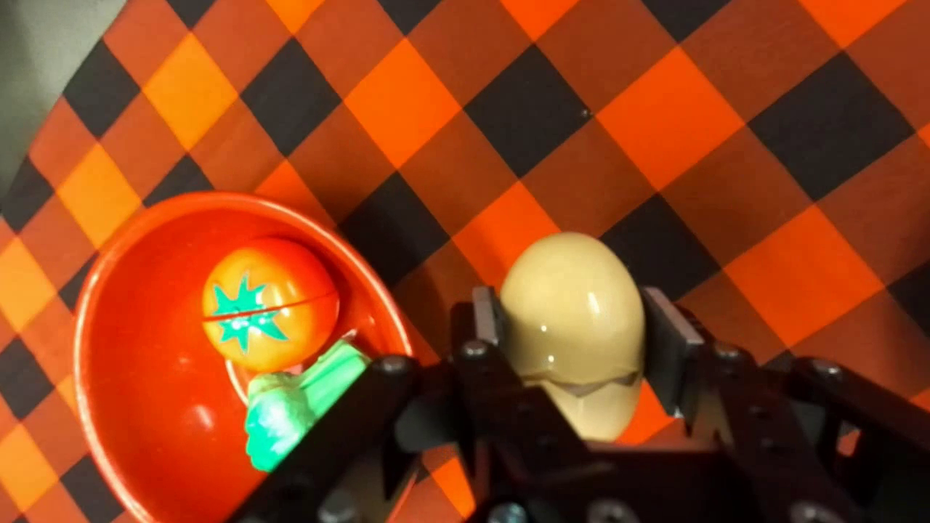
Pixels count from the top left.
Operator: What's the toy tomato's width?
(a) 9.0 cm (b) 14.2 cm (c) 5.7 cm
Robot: c
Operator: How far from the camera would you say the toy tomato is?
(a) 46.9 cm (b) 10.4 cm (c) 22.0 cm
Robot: c
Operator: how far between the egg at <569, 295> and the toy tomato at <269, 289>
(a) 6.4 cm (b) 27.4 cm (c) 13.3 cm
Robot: c
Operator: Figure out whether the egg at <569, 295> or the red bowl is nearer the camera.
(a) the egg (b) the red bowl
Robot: a
